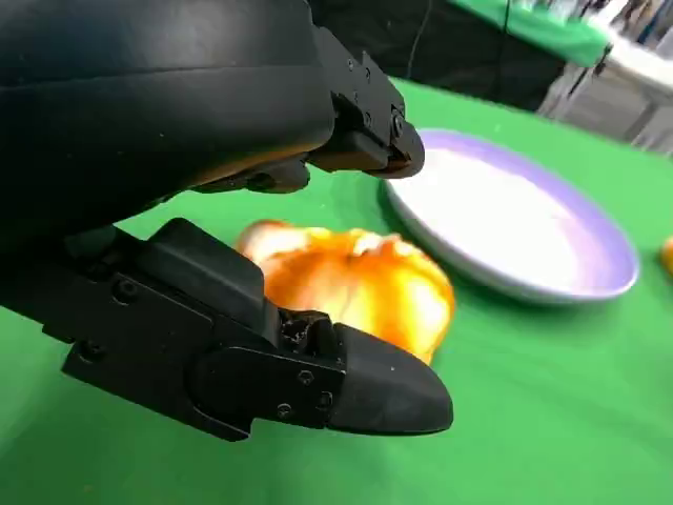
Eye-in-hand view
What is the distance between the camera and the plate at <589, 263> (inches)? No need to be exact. Maybe 12 inches.
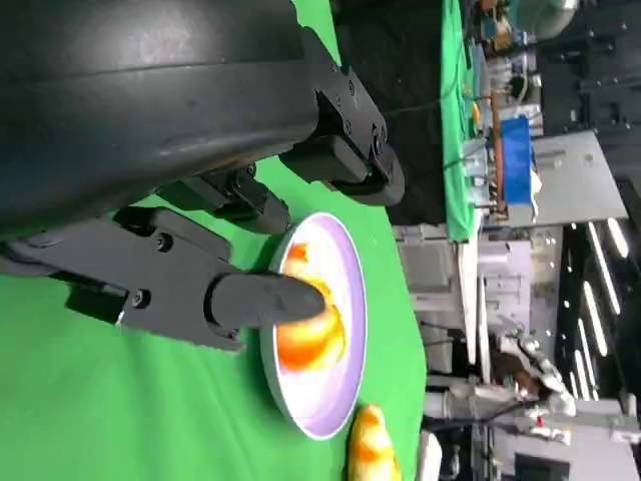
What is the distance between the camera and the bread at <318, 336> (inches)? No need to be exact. Maybe 12 inches.
